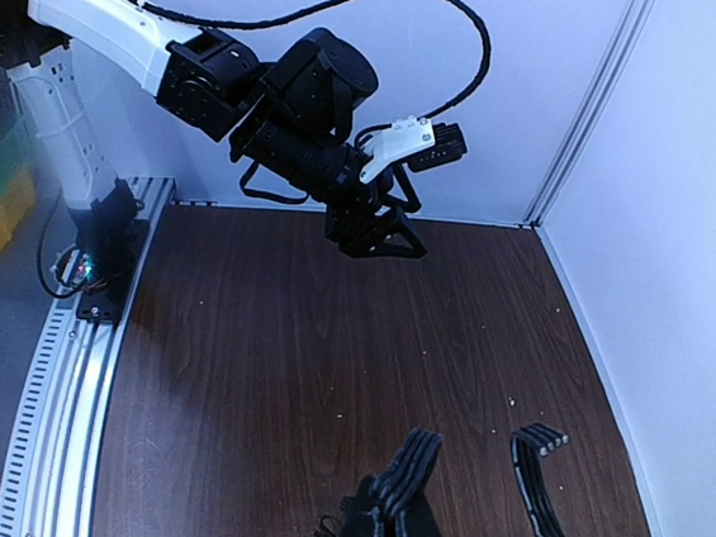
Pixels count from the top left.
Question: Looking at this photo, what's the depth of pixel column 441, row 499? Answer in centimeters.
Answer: around 44.5 centimeters

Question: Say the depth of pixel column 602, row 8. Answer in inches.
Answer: around 20.5 inches

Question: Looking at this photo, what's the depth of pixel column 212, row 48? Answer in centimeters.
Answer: around 30.8 centimeters

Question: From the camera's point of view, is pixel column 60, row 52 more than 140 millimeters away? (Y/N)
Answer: Y

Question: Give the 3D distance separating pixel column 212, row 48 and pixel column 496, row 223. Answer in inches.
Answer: around 24.9 inches

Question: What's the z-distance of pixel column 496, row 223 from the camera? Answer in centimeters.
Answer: around 79.9 centimeters

